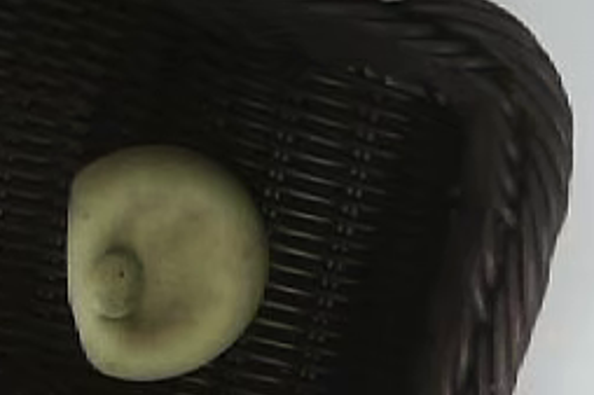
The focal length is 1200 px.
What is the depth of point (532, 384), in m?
0.326
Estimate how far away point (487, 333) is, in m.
0.218
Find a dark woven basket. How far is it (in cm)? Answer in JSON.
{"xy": [494, 232], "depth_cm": 21.8}
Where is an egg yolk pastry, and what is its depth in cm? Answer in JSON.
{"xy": [162, 262], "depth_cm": 31.3}
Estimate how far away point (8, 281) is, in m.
0.344
